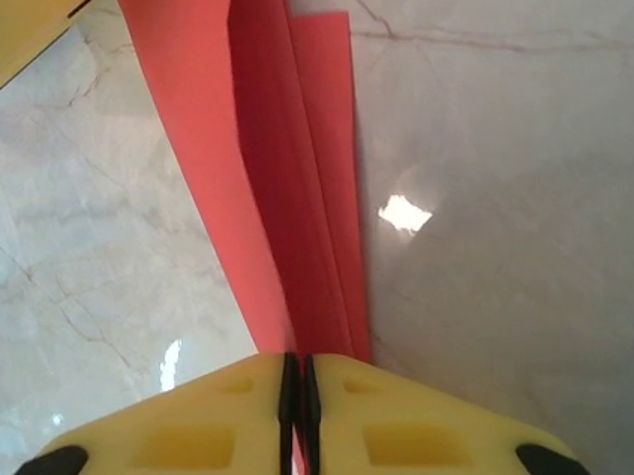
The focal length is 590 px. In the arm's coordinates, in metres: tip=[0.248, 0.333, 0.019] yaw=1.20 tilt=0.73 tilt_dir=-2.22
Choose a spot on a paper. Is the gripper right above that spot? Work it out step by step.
Paper: pixel (255, 105)
Where the gripper would land: (340, 351)
Offset right in the image ≈ -0.015 m
Offset up in the image ≈ 0.041 m
Image right, in the arm's axes = (cos(yaw), sin(yaw)) = (cos(1.20), sin(1.20)) = (0.362, 0.932)
Image up, in the arm's axes = (-sin(yaw), cos(yaw)) = (-0.932, 0.362)
Move = offset right × image right + offset up × image up = -0.015 × (0.362, 0.932) + 0.041 × (-0.932, 0.362) = (-0.044, 0.001) m
Target = tip + move = (0.248, 0.333) + (-0.044, 0.001) = (0.204, 0.334) m
Distance to move = √((-0.044)² + 0.001²) = 0.044 m
Lined up (within 0.02 m)? 0.044 ≥ 0.02, so no
